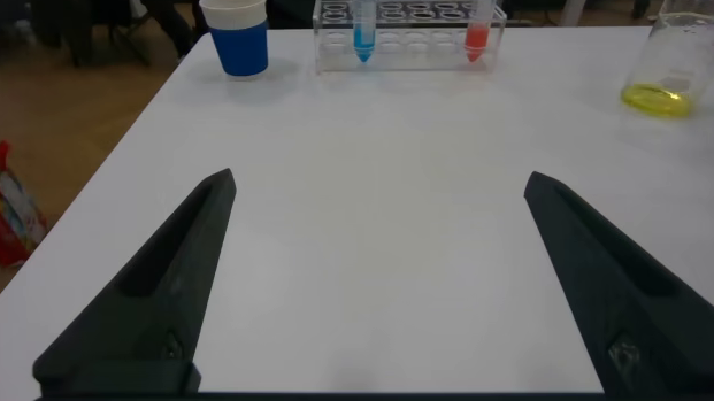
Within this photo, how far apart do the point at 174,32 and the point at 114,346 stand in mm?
2282

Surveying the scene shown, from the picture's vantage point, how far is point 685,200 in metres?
0.323

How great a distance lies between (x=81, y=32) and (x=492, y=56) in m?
2.313

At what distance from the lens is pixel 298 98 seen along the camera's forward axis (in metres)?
0.443

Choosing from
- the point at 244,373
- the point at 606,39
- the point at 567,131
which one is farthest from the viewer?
the point at 606,39

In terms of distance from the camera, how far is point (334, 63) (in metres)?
0.496

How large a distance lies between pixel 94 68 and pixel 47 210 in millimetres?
1218

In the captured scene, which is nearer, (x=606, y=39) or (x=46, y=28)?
(x=606, y=39)

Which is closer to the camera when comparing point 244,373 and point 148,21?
point 244,373

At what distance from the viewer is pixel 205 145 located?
0.375m

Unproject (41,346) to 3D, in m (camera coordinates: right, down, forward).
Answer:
(-0.195, 0.091, 0.226)

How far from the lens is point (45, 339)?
9.01 inches

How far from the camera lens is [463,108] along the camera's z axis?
1.411ft

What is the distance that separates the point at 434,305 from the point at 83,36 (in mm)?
2487

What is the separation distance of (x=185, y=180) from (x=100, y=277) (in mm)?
108

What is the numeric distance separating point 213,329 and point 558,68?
52.6 cm

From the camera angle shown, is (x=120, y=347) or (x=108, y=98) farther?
(x=108, y=98)

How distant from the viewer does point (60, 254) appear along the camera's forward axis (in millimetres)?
277

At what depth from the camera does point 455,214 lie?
30.9 cm

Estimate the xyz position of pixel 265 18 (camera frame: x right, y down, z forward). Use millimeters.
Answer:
(-111, -220, 443)

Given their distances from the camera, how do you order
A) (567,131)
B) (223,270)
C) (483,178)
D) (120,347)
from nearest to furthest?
(120,347)
(223,270)
(483,178)
(567,131)

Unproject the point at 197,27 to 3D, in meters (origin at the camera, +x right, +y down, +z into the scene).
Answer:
(-1.037, -1.127, 2.368)

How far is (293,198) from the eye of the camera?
321 mm
